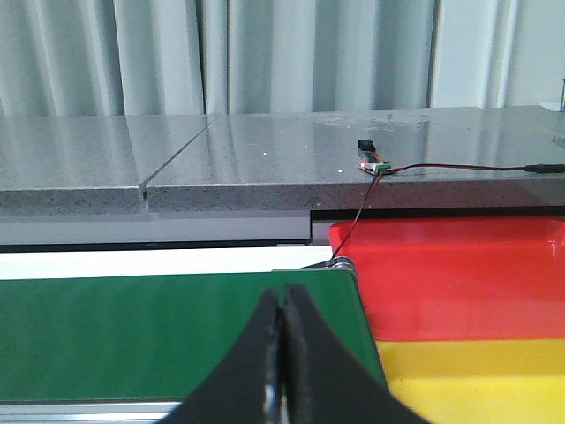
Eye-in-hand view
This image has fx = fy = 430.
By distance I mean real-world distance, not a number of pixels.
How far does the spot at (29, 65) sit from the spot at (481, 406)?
53 inches
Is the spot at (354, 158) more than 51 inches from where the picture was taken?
No
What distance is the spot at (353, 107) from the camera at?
48 inches
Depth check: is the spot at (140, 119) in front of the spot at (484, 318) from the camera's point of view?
No
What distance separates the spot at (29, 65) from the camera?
49 inches
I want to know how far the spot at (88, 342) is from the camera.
12 inches
